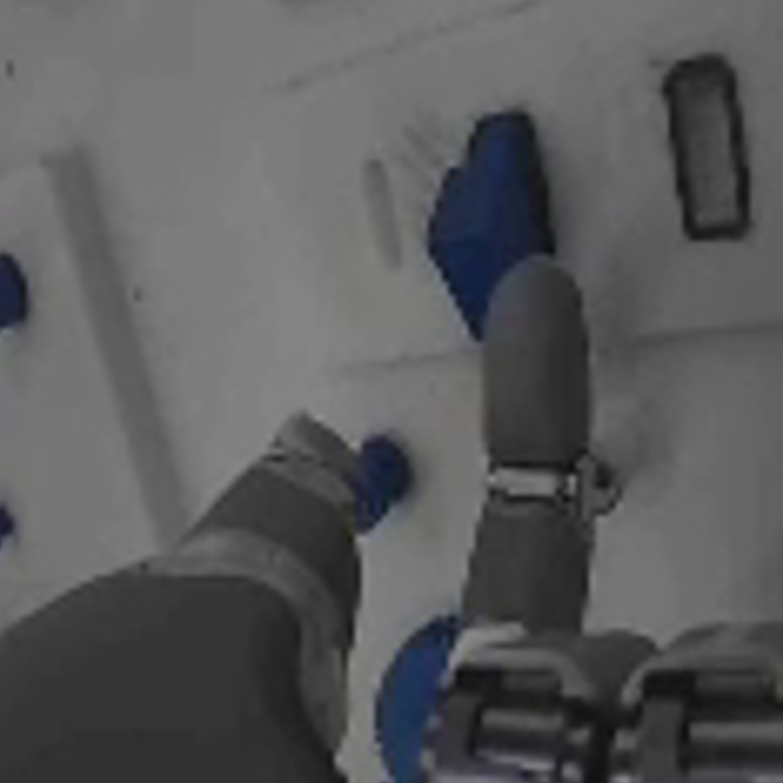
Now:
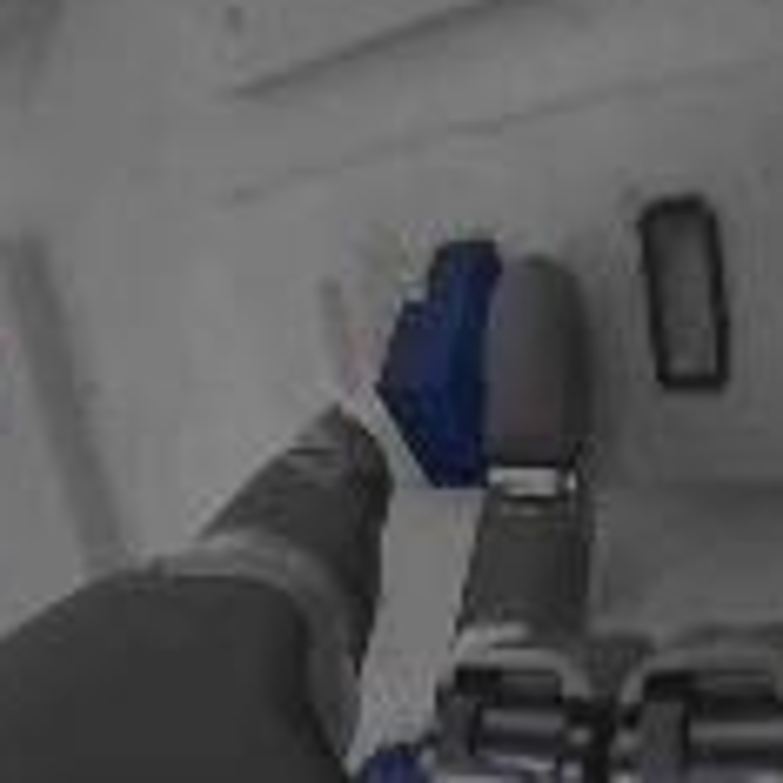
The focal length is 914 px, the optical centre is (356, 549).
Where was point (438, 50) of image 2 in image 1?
out of view
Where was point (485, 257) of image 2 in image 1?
[522, 129]
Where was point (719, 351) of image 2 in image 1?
[740, 200]
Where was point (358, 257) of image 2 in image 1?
[400, 136]
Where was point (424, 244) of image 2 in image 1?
[464, 118]
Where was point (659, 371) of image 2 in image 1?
[685, 222]
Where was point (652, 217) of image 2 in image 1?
[675, 78]
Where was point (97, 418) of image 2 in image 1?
[143, 321]
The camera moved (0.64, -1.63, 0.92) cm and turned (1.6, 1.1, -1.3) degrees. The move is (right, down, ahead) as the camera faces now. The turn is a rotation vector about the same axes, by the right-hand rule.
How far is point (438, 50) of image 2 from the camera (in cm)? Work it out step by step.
In image 1: out of view, so can't triangulate
Depth by eye ≈ 14.5 cm
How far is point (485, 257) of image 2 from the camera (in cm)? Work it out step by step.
In image 1: (522, 129)
Lens distortion: too large to triangulate
Depth by eye ≈ 14.2 cm
